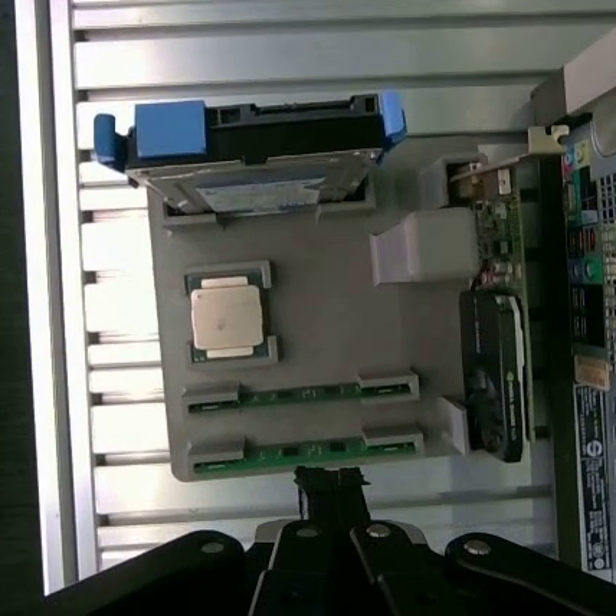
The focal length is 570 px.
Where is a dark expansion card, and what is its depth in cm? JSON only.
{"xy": [498, 373], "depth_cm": 30.1}
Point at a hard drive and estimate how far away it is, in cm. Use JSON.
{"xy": [254, 157], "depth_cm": 21.9}
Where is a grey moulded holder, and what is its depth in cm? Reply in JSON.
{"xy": [318, 315], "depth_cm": 36.6}
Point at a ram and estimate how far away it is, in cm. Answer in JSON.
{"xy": [304, 454], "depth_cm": 35.2}
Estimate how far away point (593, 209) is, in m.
0.329
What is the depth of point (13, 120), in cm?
122.3
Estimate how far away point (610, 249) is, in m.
0.314
